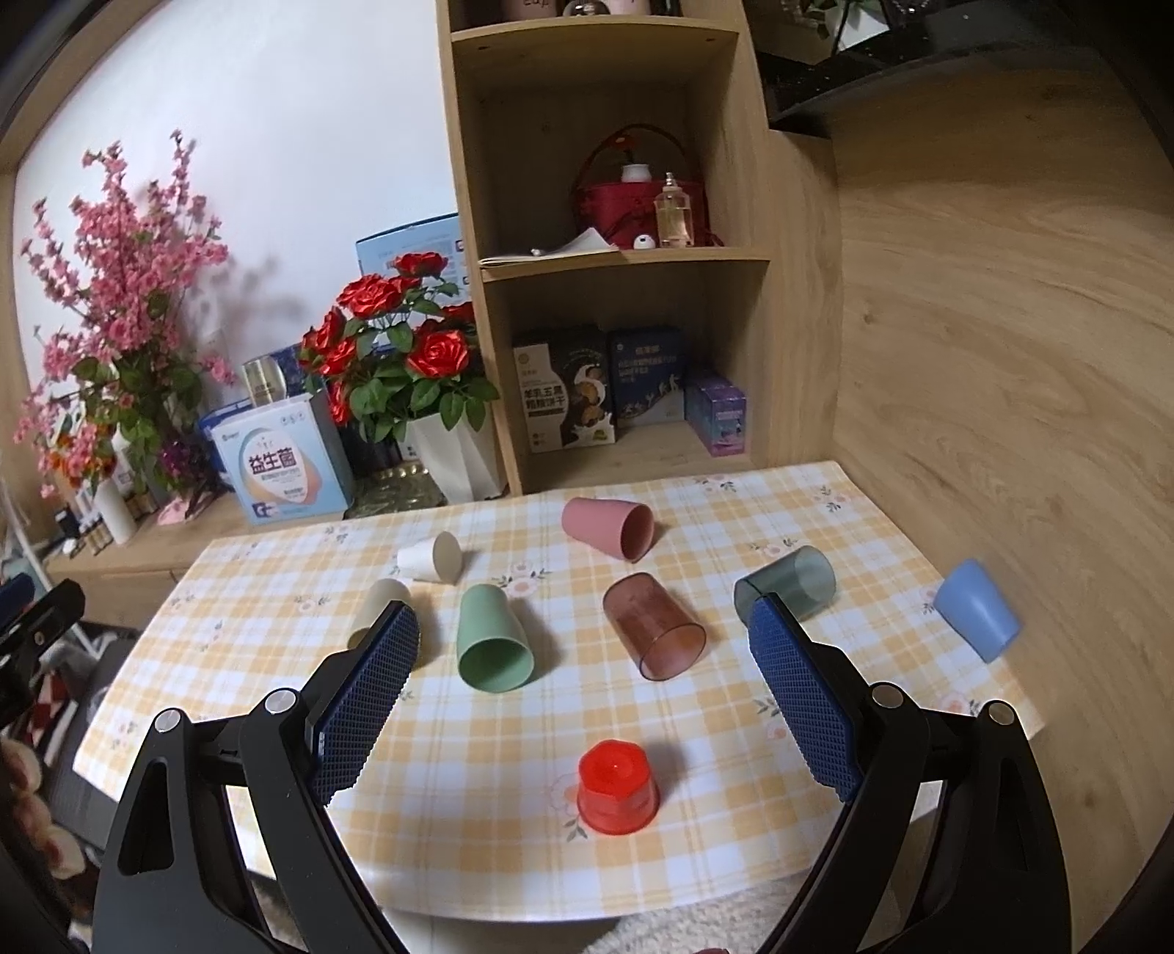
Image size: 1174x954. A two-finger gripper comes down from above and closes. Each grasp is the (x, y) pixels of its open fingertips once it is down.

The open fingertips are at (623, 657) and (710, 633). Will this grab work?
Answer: Yes

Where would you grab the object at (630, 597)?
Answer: [[617, 646], [710, 630]]

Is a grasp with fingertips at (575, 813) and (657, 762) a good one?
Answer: Yes

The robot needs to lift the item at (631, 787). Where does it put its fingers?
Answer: [[567, 797], [665, 782]]

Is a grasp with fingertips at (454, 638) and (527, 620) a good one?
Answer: Yes

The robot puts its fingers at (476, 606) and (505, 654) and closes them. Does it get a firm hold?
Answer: No

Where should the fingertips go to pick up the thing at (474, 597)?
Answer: [[452, 638], [528, 618]]

